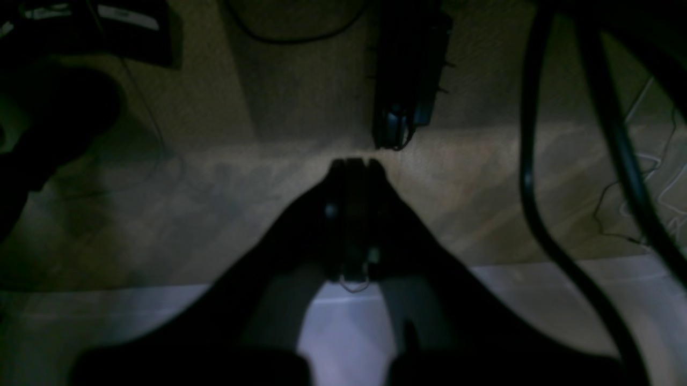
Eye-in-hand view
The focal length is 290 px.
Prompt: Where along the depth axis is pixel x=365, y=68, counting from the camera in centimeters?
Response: 16.8 cm

